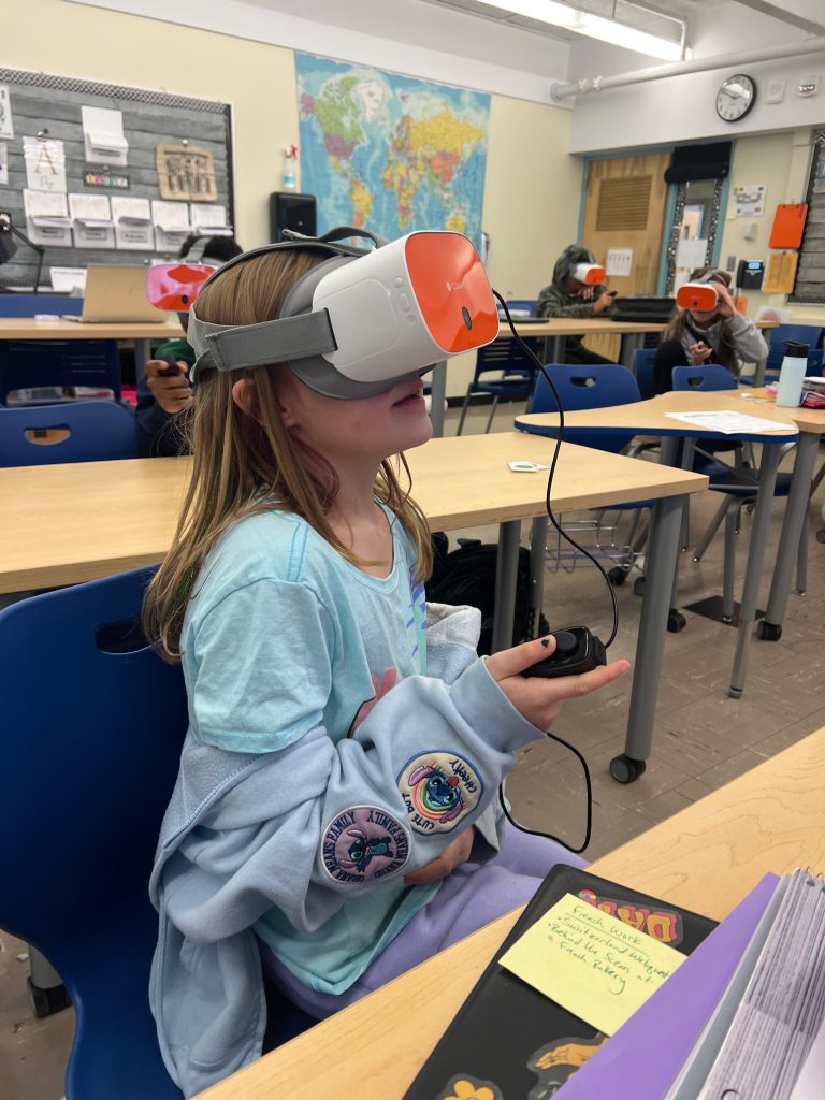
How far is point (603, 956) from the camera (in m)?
0.493
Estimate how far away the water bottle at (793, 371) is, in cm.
271.5
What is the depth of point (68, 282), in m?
5.180
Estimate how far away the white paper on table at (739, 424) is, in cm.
233.0
